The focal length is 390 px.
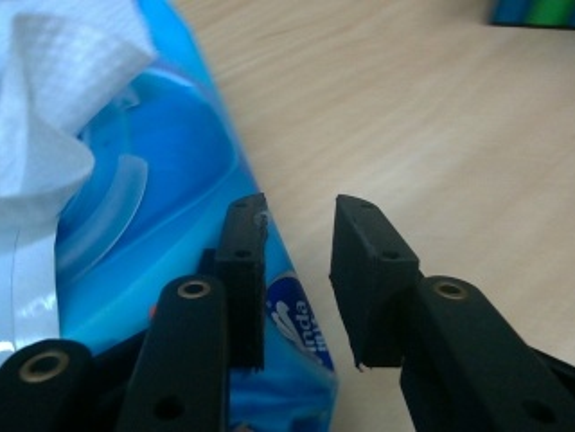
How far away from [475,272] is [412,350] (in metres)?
0.09

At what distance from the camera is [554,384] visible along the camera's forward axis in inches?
2.06

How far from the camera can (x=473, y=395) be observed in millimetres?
51

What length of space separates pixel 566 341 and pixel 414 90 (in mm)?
129

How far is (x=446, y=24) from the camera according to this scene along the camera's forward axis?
23.1 cm

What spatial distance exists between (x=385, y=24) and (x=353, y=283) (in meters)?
0.20

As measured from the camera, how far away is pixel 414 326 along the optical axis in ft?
0.24

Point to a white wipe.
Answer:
(17, 99)

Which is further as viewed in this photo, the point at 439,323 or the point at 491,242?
the point at 491,242

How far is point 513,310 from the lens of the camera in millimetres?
138

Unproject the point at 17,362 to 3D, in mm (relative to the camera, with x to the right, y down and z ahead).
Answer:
(-40, 21, 54)

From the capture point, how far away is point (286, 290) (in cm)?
9.9

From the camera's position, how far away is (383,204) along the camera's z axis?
166mm

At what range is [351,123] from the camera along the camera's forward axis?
19.4cm

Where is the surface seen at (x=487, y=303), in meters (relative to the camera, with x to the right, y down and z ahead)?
(0.035, 0.015, 0.070)

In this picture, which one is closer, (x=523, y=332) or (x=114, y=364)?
(x=114, y=364)

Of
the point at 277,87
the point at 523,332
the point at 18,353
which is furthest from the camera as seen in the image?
the point at 277,87

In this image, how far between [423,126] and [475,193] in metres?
0.04
